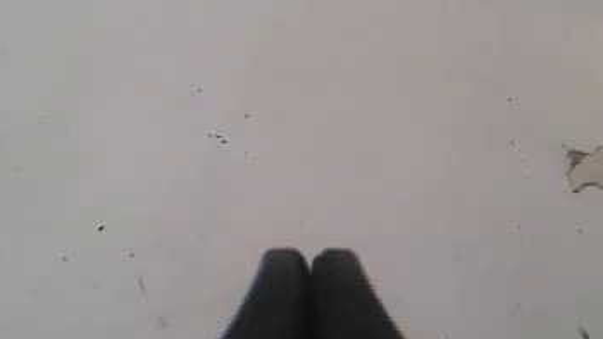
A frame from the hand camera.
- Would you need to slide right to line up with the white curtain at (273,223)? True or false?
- No white curtain visible
- Can the camera see the small chip right now? True or false?
- True
